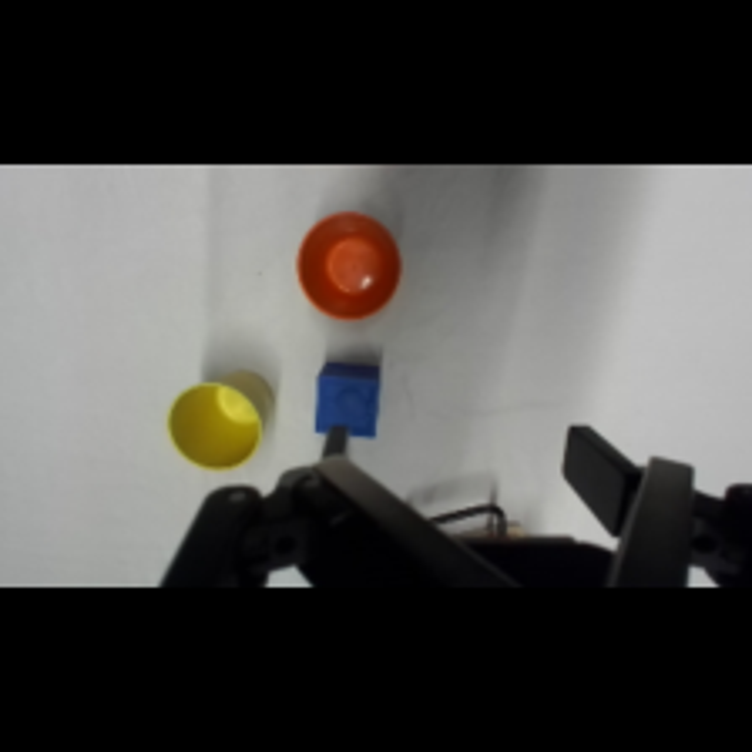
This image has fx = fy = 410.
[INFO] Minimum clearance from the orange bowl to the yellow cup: 94 millimeters
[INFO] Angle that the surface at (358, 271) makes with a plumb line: 89°
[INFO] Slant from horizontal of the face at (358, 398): 5°
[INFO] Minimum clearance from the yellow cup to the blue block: 41 millimeters
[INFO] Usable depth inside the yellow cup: 76 millimeters
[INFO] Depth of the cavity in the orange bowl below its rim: 65 millimeters
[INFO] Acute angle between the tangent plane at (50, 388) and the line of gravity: 90°
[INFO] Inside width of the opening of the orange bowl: 77 millimeters
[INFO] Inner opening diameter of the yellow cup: 74 millimeters
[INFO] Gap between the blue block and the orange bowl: 51 millimeters
